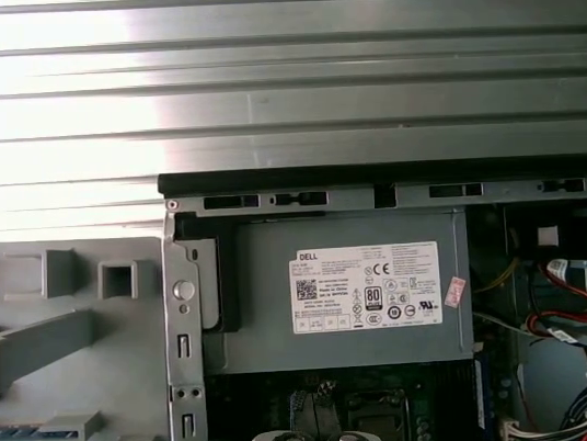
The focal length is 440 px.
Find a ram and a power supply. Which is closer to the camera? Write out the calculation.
Ram: pixel (2, 433), depth ≈ 35.3 cm
Power supply: pixel (342, 290), depth ≈ 22.3 cm
Depths: 22.3 < 35.3
Closer to the camera: power supply
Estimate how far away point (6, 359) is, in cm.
24.0
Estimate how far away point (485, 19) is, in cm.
38.9
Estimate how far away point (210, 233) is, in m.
0.212
